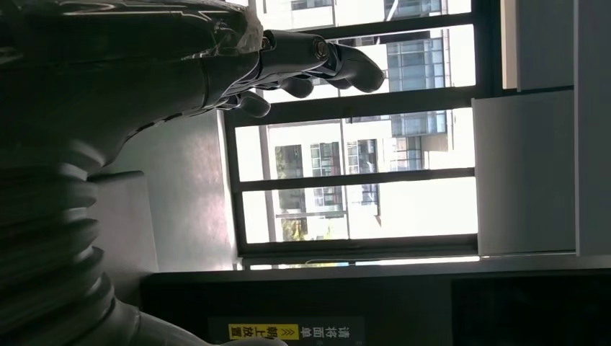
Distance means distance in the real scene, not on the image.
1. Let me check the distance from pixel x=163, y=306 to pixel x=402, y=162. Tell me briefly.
Estimated: 2.22 meters.
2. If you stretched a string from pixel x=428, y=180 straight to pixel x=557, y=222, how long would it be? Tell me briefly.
About 0.82 meters apart.
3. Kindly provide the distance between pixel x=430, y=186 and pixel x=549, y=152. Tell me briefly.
Roughly 0.75 meters.
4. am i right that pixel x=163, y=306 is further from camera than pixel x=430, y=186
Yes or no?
No
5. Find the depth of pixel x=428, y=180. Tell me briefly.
I'd say 2.34 meters.
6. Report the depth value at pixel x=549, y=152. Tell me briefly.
Roughly 1.95 meters from the viewpoint.
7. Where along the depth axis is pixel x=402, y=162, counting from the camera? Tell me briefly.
Approximately 2.38 meters.
